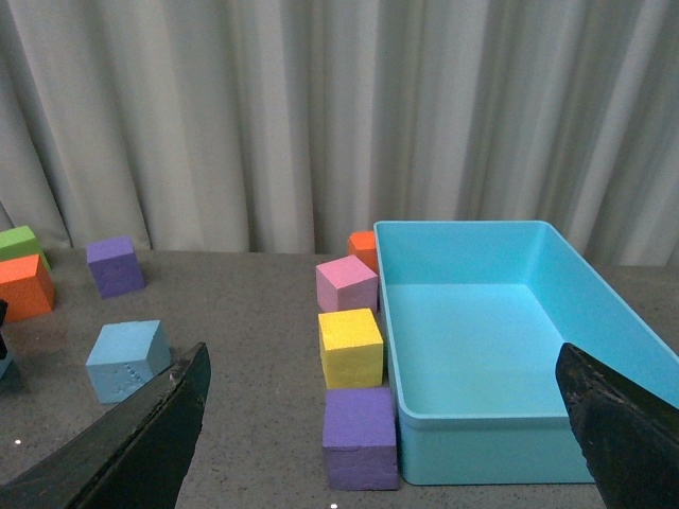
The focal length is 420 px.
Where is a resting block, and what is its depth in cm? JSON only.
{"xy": [131, 352], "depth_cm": 41.7}
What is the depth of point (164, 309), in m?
0.580
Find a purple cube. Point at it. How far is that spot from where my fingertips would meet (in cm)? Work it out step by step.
Where the fingertips would meet: at (373, 354), depth ≈ 10.0 cm
Purple cube: at (359, 428), depth ≈ 34.1 cm
Forward = object depth - fingertip depth = 34.1 - 10.0 = 24.1 cm
Right of the fingertips ≈ 0.7 cm
Down from the fingertips ≈ 11.5 cm
Straight-line distance = √(forward² + right² + down²) = √(24.1² + 0.7² + 11.5²) = 26.7 cm
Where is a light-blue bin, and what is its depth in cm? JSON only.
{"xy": [484, 297], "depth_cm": 60.0}
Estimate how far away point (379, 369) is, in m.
0.444
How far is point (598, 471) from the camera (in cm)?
8.5
